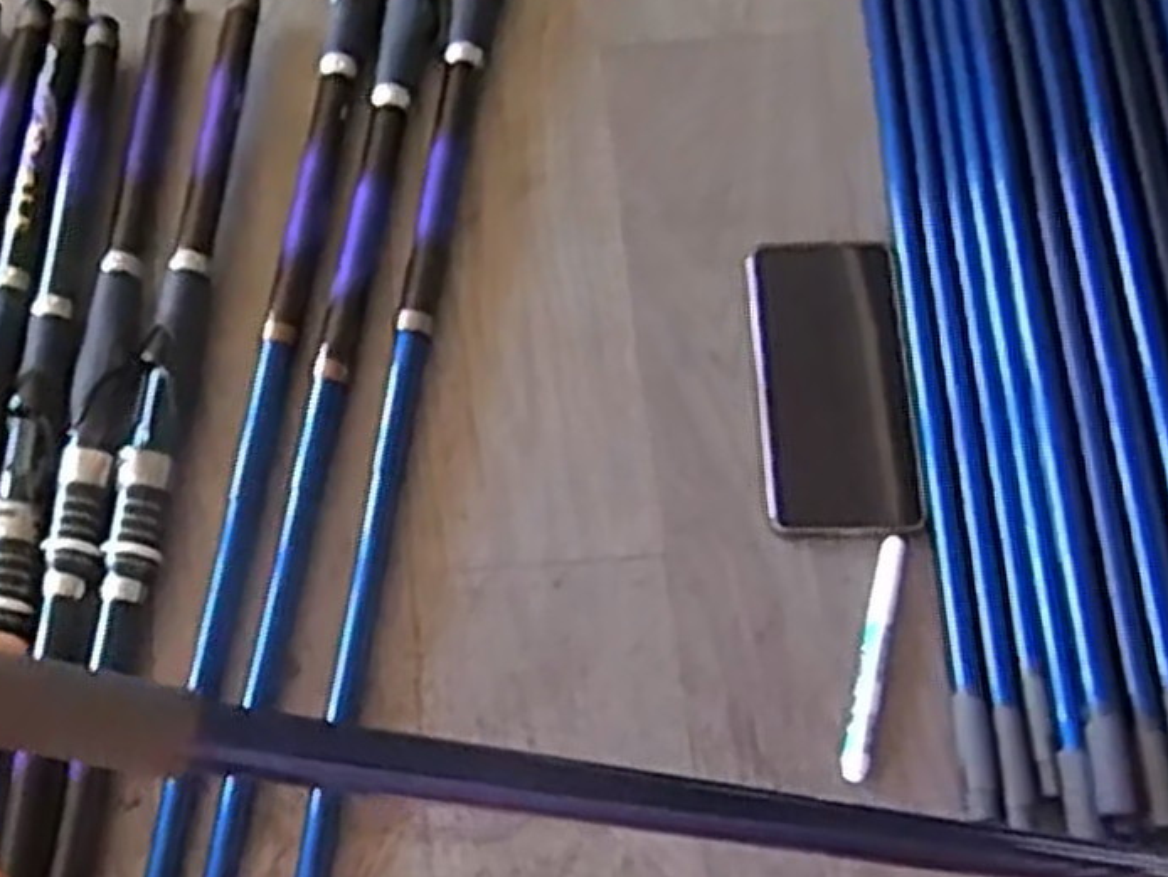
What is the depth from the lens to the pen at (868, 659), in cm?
62.1
